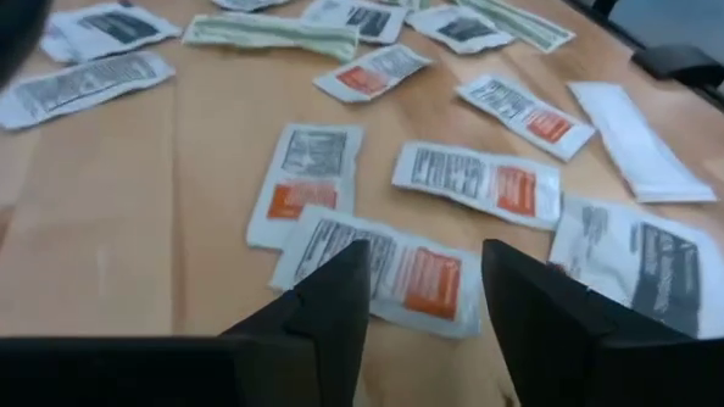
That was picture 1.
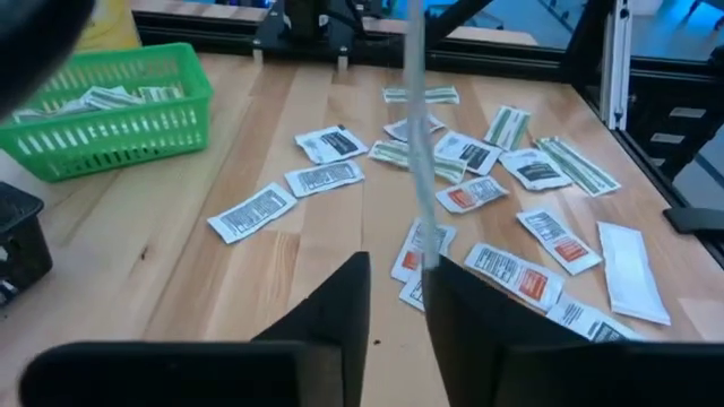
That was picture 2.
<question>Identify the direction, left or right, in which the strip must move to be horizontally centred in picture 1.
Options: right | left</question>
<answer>right</answer>
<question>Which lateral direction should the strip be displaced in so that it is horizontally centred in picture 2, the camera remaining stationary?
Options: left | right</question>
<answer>left</answer>
